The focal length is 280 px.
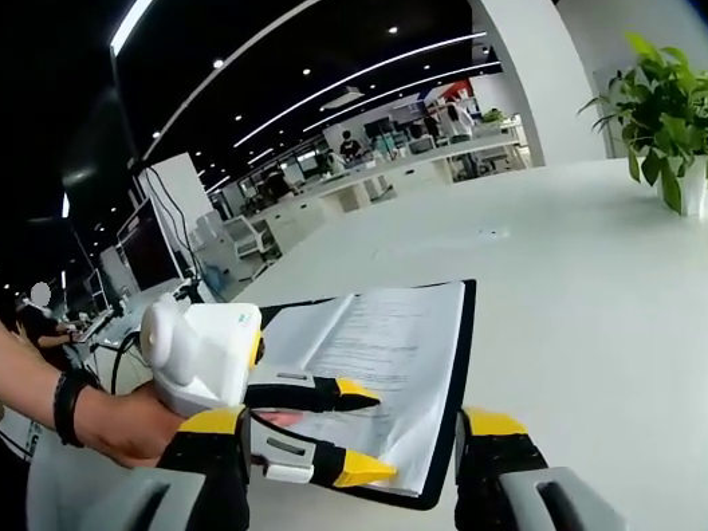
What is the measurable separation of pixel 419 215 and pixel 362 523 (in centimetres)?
77.6

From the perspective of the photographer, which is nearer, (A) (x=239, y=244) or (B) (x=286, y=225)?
(B) (x=286, y=225)

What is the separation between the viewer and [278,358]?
0.39m

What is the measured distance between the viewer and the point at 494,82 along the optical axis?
16.595 ft

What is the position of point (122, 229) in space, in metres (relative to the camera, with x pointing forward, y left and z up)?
(0.668, 0.724, 0.133)

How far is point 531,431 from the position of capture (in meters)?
0.16

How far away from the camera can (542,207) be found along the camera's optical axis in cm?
53.5

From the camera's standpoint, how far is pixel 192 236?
13.043ft

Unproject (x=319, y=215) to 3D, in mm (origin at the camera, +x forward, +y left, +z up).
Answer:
(2774, 336, 503)

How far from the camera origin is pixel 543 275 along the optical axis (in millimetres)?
329

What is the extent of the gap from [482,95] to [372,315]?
7.14m

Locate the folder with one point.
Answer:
[449, 406]

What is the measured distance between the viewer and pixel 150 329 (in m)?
0.12

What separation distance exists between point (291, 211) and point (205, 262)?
78.92 inches

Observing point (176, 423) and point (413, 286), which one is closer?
point (176, 423)

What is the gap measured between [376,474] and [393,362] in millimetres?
141

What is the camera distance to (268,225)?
11.031 ft

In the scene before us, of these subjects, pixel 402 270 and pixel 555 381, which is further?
pixel 402 270
